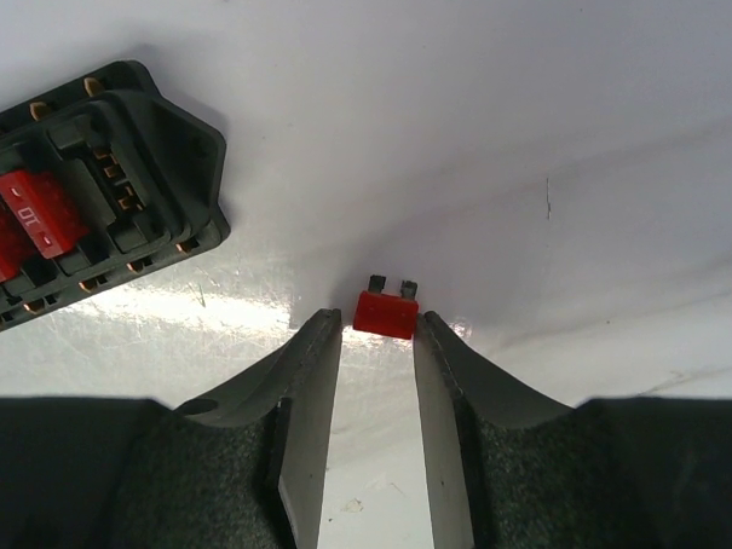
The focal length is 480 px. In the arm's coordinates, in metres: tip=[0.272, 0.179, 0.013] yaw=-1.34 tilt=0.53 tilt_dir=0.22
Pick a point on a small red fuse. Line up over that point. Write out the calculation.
Small red fuse: pixel (386, 315)
Going straight down, the gripper lands at: (367, 320)
Gap right in the picture ≈ 0.006 m
Gap up in the picture ≈ 0.004 m
Picture right, in the arm's axes = (cos(yaw), sin(yaw)) = (cos(-1.34), sin(-1.34)) = (0.229, -0.973)
Picture up, in the arm's axes = (-sin(yaw), cos(yaw)) = (0.973, 0.229)
Move = gap right × picture right + gap up × picture up = 0.006 × (0.229, -0.973) + 0.004 × (0.973, 0.229) = (0.005, -0.005) m
Goal = tip + move = (0.272, 0.179) + (0.005, -0.005) = (0.277, 0.174) m
Distance to move = √(0.005² + (-0.005)²) = 0.007 m
Lined up before the move (within 0.02 m)? 0.007 < 0.02, so yes
